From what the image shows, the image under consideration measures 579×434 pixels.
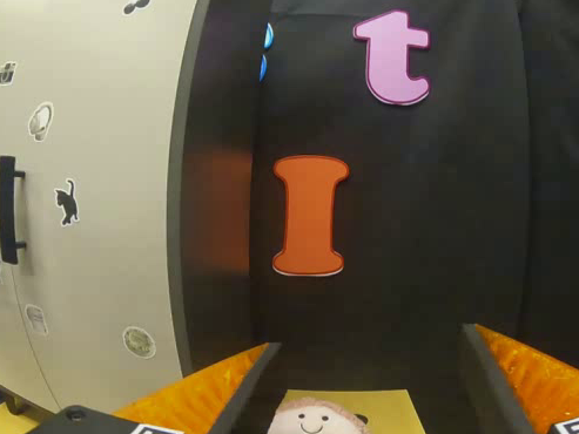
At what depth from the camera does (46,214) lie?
407mm

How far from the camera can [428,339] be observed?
874 mm

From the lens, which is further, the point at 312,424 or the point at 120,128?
the point at 312,424

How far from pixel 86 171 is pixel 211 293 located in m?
0.266

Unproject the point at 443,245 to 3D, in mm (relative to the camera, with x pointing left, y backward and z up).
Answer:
(-374, -864, -86)

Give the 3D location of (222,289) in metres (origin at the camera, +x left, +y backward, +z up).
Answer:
(0.112, -0.598, -0.134)

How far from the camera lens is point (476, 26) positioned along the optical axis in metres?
0.836

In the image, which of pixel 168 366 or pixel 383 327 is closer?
pixel 168 366

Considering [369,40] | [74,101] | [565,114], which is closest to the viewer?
[74,101]

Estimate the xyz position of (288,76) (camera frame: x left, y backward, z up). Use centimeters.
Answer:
(1.4, -91.8, 41.2)

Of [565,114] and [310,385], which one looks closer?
[565,114]

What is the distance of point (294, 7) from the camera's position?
3.005 feet

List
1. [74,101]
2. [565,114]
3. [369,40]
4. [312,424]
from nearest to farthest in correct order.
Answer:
1. [74,101]
2. [312,424]
3. [565,114]
4. [369,40]

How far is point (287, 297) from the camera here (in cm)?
93.5

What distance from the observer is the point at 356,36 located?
2.927 feet

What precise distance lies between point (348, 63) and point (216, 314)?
757 mm

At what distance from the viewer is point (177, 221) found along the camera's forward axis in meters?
0.437

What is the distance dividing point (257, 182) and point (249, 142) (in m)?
0.233

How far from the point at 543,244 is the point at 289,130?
2.415 ft

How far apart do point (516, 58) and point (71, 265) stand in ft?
3.727

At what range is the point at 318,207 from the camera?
2.982 ft

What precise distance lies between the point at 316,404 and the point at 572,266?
0.673 m

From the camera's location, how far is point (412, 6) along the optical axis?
0.870m
